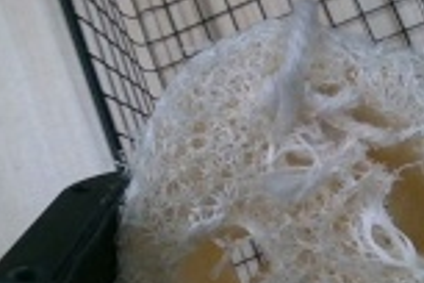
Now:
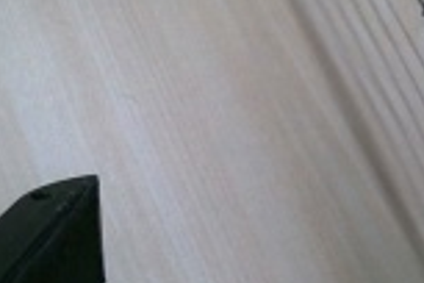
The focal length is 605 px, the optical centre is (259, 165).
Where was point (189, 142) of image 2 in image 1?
out of view
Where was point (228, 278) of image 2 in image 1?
out of view
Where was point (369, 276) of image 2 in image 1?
out of view
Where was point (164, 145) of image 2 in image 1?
out of view
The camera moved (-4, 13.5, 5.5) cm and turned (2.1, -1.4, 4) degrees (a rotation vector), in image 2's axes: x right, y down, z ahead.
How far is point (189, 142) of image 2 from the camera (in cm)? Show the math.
Match in image 1: out of view, so can't triangulate
Estimated depth ≈ 19.7 cm
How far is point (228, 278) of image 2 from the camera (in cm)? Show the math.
Match in image 1: out of view, so can't triangulate
Estimated depth ≈ 19.0 cm
